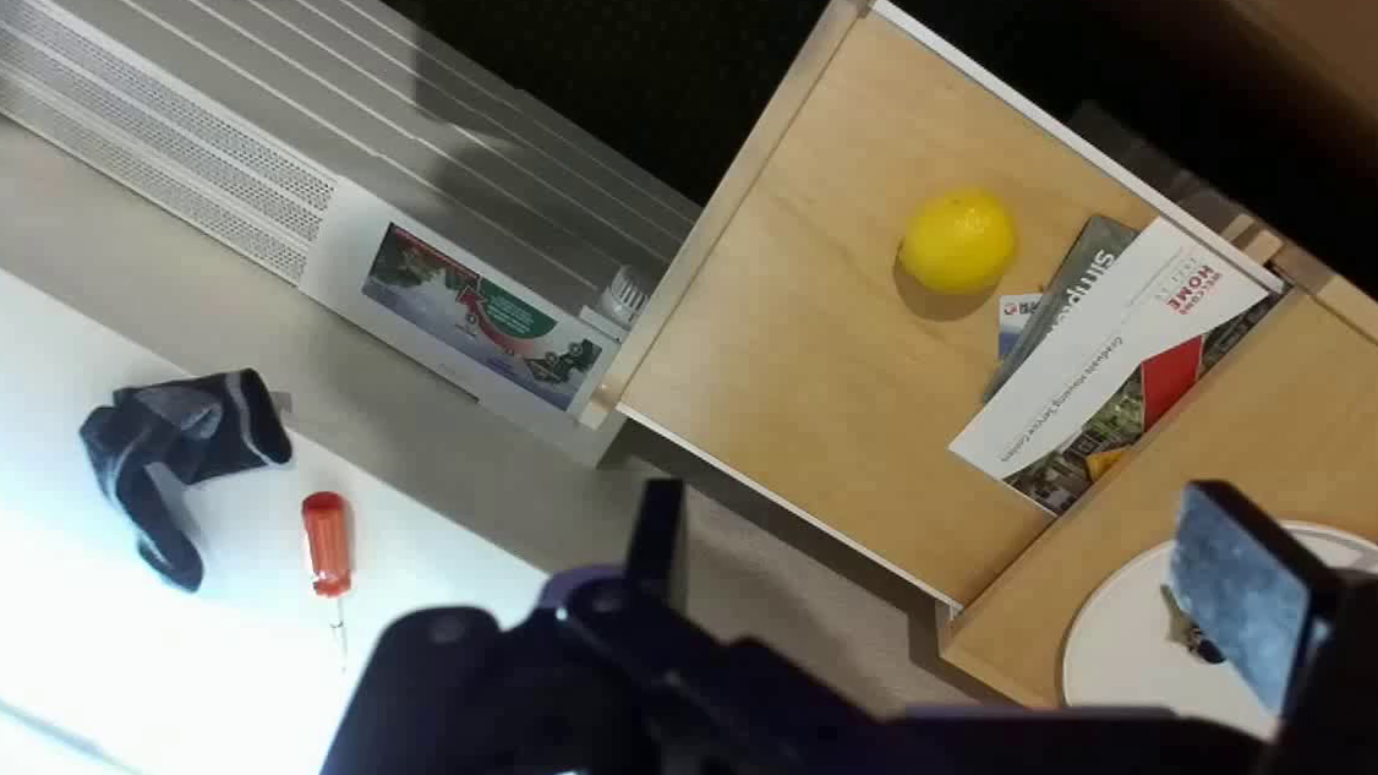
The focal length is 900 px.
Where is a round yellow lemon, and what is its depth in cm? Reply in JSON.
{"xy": [961, 241], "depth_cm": 57.0}
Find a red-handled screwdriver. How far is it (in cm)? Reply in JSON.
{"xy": [326, 545], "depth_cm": 65.7}
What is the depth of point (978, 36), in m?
1.228
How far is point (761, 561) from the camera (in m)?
0.872
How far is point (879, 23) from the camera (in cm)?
57.0
